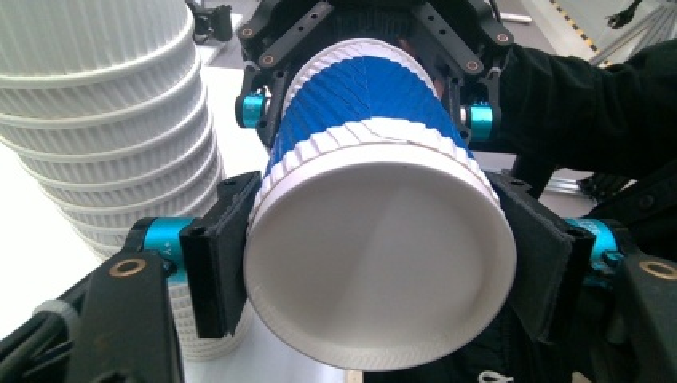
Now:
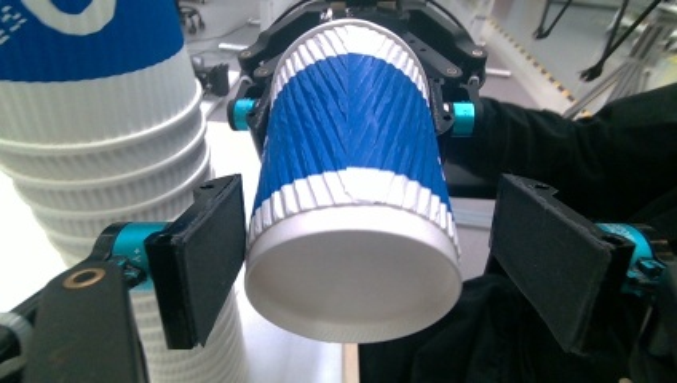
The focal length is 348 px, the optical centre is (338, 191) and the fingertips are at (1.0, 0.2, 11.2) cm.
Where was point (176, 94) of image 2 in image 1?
[162, 21]
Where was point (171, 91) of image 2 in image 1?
[156, 17]
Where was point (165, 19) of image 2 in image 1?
out of view
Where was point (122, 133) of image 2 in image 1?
[100, 64]
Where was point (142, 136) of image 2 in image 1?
[127, 68]
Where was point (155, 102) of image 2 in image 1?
[138, 28]
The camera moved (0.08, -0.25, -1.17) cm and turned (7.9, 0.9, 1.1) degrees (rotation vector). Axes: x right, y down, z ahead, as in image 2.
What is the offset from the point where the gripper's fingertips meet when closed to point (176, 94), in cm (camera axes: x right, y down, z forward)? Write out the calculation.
In image 1: (162, 21)
Lens distortion: small, but the parallax is too slight for a reliable depth
Estimated depth ≈ 12.9 cm
Right of the camera = (x - centre x) * depth / focal length = (176 - 338) * 12.9 / 348 = -6.0 cm
Down from the camera = (y - centre y) * depth / focal length = (94 - 191) * 12.9 / 348 = -3.6 cm
Offset = (right, down, depth) - fingertips = (-6.0, -3.6, 12.9) - (1.0, 0.2, 11.2) = (-7.0, -3.8, 1.7) cm
Between the fingers? no
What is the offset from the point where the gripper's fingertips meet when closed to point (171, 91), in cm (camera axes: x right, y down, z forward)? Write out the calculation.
In image 1: (156, 17)
Lens distortion: small, but the parallax is too slight for a reliable depth
Estimated depth ≈ 12.7 cm
Right of the camera = (x - centre x) * depth / focal length = (171 - 338) * 12.7 / 348 = -6.1 cm
Down from the camera = (y - centre y) * depth / focal length = (91 - 191) * 12.7 / 348 = -3.6 cm
Offset = (right, down, depth) - fingertips = (-6.1, -3.6, 12.7) - (1.0, 0.2, 11.2) = (-7.1, -3.8, 1.5) cm
Between the fingers? no
